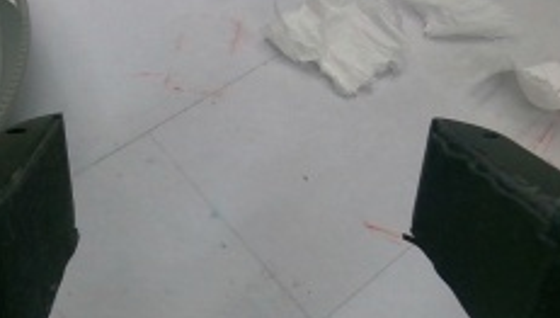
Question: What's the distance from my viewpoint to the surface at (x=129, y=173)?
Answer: That's 0.184 m.

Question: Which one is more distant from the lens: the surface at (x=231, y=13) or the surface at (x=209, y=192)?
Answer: The surface at (x=231, y=13) is more distant.

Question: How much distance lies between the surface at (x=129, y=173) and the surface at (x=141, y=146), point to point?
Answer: Just about 0.012 m.

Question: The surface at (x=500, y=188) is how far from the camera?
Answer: 0.089 m, roughly.

